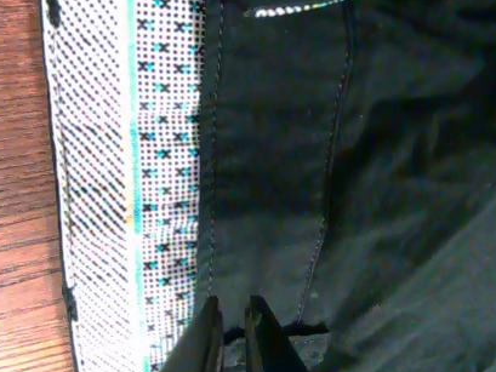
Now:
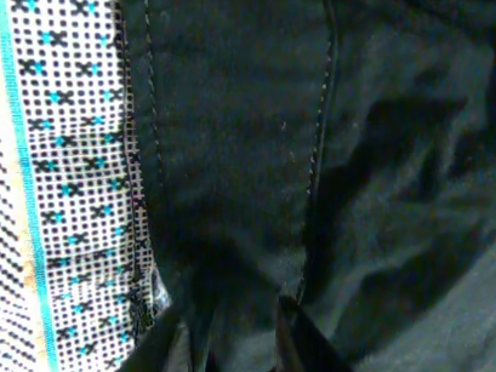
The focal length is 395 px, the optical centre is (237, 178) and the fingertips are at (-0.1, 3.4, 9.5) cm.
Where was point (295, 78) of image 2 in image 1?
[320, 77]
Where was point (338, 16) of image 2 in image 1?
[355, 35]
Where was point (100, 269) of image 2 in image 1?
[177, 216]
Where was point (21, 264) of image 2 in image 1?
[125, 206]
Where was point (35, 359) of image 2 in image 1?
[127, 280]
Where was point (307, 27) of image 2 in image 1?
[331, 42]
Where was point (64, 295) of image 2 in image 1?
[151, 234]
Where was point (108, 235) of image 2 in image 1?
[185, 190]
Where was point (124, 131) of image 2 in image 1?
[200, 114]
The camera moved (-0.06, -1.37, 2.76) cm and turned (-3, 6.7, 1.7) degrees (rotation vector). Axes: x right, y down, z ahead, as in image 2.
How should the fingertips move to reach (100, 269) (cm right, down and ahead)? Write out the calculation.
In image 1: (177, 216)
Lens distortion: small
Corrected for the turn = (177, 216) rotated by (3, -6.7, -1.7) degrees = (130, 198)
Shift in y = 198 - 269 = -71 px
Pixels from centre = 198 - 178 = 20 px
Depth = (focal length × move down - pixels from centre × move ahead) / shift = (395 × (-1.37) - 20 × 2.76) / (-71) = (-541.15 - 55.2) / (-71) = -596.35 / (-71) = 8.4 cm
Right of the camera = (x - centre x) × depth / focal length = (100 - 237) × 8.4 / 395 = -2.9 cm
Down from the camera = (y - centre y) × depth / focal length = (269 - 178) × 8.4 / 395 = 1.9 cm
From the fingertips = (right, down, depth) - fingertips = (-2.9, 1.9, 8.4) - (-0.1, 3.4, 9.5) = (-2.8, -1.5, -1.1) cm
Would the fingertips close on that exact spot? maybe
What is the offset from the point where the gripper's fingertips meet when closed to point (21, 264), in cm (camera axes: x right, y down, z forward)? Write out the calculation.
In image 1: (125, 206)
Lens distortion: small
Corrected for the turn = (125, 206) rotated by (3, -6.7, -1.7) degrees = (74, 190)
Shift in y = 190 - 264 = -74 px
Pixels from centre = 190 - 178 = 12 px
Depth = (focal length × move down - pixels from centre × move ahead) / shift = (395 × (-1.37) - 12 × 2.76) / (-74) = (-541.15 - 33.12) / (-74) = -574.27 / (-74) = 7.8 cm
Right of the camera = (x - centre x) × depth / focal length = (21 - 237) × 7.8 / 395 = -4.3 cm
Down from the camera = (y - centre y) × depth / focal length = (264 - 178) × 7.8 / 395 = 1.7 cm
From the fingertips = (right, down, depth) - fingertips = (-4.3, 1.7, 7.8) - (-0.1, 3.4, 9.5) = (-4.2, -1.7, -1.7) cm
Would the fingertips close on that exact spot? no
